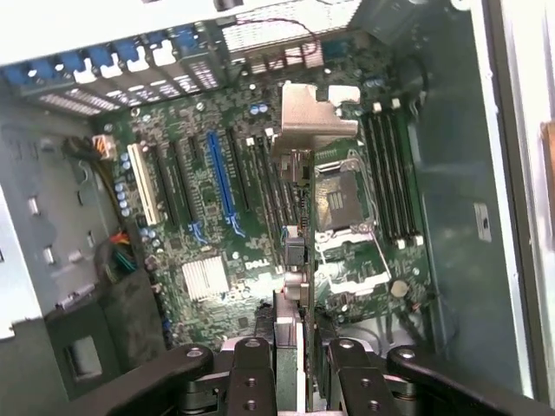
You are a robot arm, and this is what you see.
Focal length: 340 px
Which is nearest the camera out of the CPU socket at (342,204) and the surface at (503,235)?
The surface at (503,235)

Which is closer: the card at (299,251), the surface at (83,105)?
The card at (299,251)

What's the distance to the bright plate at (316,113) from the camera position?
10.6 cm

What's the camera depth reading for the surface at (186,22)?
20.8 cm

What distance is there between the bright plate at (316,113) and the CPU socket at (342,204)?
27.5 cm

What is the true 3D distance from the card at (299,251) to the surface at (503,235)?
17.2 cm

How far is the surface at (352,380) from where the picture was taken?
8.4 cm

